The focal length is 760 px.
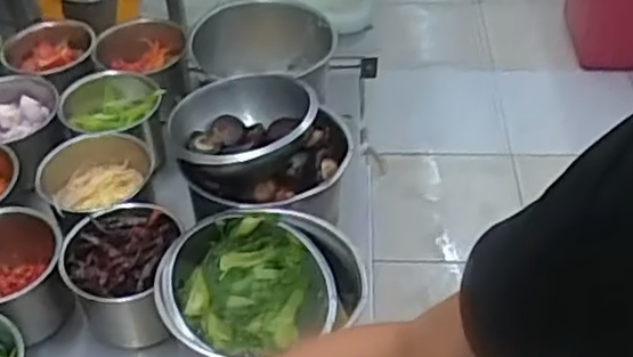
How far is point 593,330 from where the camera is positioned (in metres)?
0.312

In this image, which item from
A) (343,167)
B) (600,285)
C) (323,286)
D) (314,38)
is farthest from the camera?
(314,38)

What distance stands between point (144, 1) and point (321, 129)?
37.8 centimetres

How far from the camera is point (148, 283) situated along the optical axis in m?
0.691

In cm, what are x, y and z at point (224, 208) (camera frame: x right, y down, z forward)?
(-8.7, 2.8, 71.2)

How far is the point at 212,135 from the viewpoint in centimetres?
77.0

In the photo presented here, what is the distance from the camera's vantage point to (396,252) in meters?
1.864

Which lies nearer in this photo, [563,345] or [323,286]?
[563,345]

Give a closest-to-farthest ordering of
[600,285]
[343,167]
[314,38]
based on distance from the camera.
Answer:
[600,285], [343,167], [314,38]

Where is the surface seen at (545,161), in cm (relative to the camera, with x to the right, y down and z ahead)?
(64.8, -4.6, 223.5)

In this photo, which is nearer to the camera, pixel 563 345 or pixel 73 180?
pixel 563 345

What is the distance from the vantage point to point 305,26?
3.245ft

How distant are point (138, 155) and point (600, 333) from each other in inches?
24.15

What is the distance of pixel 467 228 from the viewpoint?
2.025 metres

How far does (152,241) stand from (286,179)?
0.490ft

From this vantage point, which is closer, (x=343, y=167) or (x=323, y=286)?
(x=323, y=286)

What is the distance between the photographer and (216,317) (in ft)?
2.183

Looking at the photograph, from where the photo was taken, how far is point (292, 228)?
70.8cm

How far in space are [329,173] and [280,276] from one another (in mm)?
128

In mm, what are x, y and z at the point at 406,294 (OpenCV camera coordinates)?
(208, 270, 1774)

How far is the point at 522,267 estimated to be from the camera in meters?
0.349

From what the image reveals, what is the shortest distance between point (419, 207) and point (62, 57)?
1.232 metres

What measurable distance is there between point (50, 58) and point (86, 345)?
0.414 m
